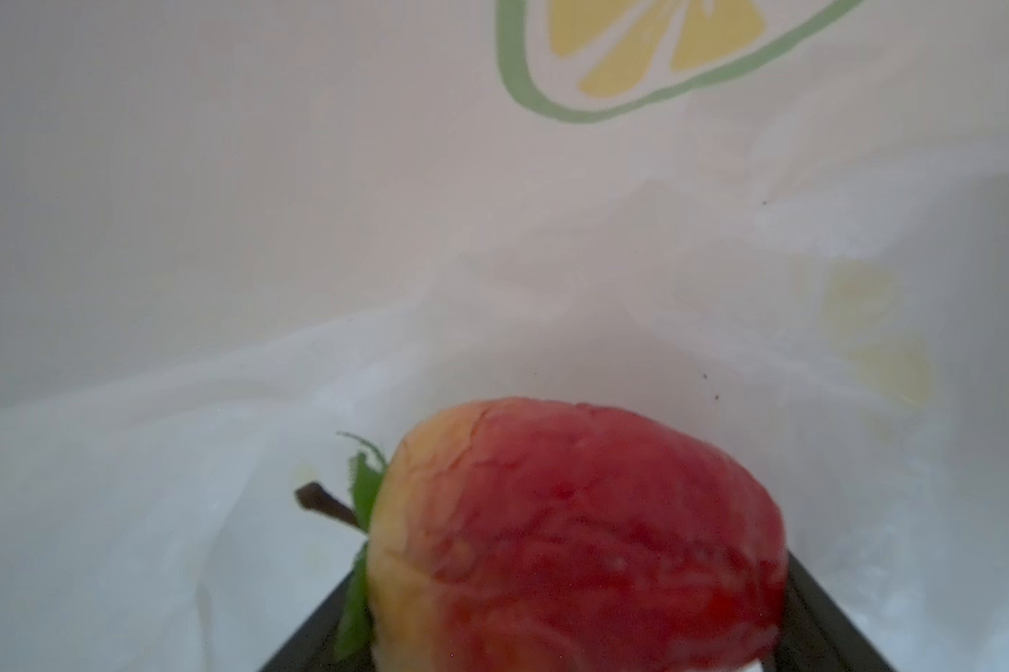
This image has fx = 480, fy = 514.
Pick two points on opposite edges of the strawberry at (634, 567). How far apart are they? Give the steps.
Physical size: about 6.9 cm
Edge pixels: (358, 567), (786, 567)
Size in pixels = 786 - 358 = 428 px
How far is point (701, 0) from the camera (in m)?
0.143
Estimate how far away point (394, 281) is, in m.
0.158
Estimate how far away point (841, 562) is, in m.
0.113
